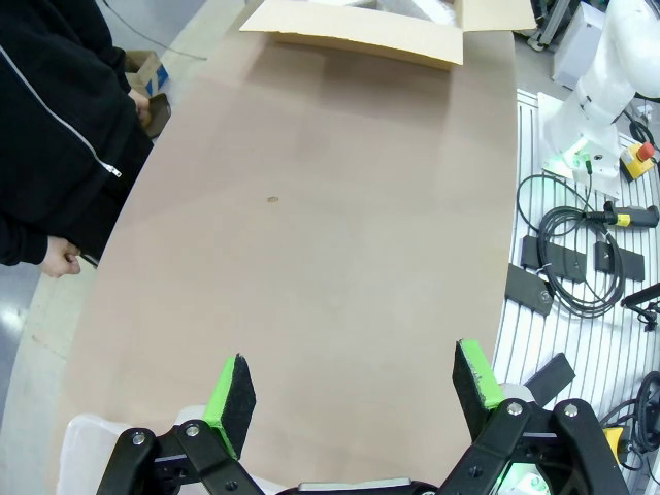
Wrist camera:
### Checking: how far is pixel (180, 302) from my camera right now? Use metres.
0.494 m

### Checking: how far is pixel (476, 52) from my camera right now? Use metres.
0.638 m

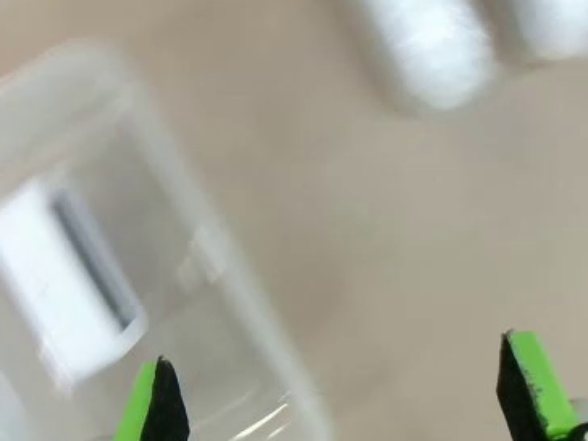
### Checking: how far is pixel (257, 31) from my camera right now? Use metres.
0.444 m

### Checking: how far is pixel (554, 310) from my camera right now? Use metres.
0.471 m

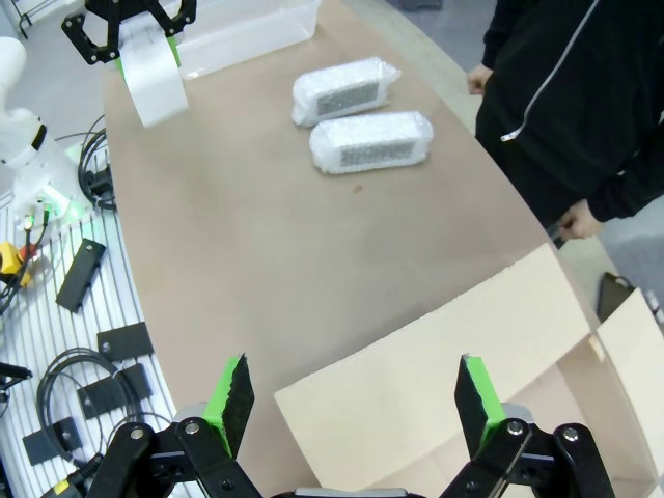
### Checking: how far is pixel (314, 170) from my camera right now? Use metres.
0.566 m

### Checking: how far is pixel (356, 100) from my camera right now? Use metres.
0.580 m

